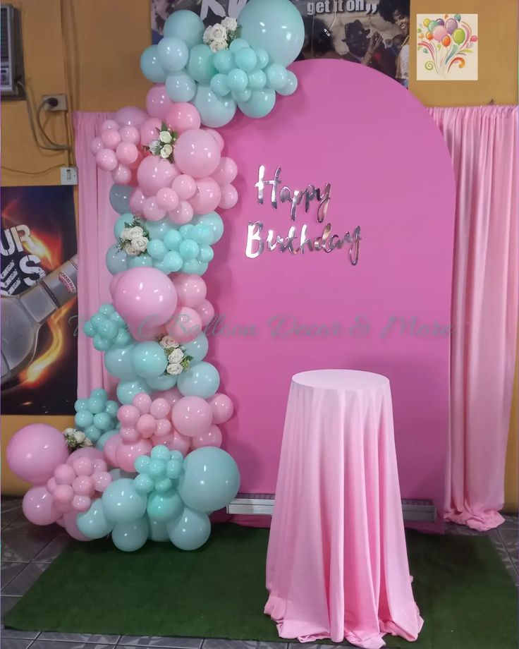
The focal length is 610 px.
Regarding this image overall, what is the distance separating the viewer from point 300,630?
228cm

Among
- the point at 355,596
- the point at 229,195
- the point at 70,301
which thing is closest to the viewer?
the point at 355,596

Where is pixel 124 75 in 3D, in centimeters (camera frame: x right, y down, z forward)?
(-73, -134, 331)

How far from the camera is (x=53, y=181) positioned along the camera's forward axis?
344 cm

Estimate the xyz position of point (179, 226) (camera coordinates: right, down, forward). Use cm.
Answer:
(-36, -45, 279)

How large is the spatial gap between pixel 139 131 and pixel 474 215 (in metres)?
1.72

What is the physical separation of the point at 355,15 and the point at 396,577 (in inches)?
104

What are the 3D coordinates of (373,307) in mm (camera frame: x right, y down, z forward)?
(567, -86, 3061)

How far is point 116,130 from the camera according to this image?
2.78 m

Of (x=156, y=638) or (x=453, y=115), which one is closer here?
(x=156, y=638)

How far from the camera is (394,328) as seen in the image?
3.06 meters

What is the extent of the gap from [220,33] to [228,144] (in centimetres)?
52

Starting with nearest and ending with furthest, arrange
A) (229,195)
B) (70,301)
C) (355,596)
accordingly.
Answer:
(355,596) < (229,195) < (70,301)

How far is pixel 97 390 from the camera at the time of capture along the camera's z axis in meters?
3.13

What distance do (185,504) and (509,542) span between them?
1.61 m

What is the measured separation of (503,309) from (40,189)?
8.52 ft

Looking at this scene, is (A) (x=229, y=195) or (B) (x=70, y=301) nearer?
(A) (x=229, y=195)

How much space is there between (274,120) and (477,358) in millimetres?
1602

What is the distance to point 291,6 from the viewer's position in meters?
2.70

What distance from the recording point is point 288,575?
92.2 inches

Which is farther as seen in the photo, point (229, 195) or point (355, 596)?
point (229, 195)

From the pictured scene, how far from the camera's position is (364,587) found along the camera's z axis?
87.2 inches

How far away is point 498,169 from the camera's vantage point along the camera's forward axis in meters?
3.13
